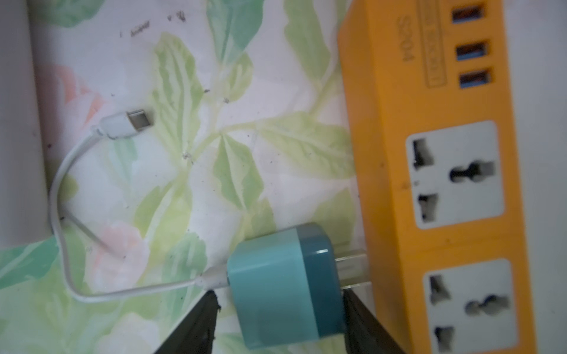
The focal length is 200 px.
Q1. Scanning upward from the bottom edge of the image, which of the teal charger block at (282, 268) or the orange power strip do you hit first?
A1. the teal charger block

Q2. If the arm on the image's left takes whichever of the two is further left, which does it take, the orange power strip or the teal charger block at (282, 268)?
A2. the teal charger block

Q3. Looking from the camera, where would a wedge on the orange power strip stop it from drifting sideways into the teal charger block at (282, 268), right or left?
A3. left

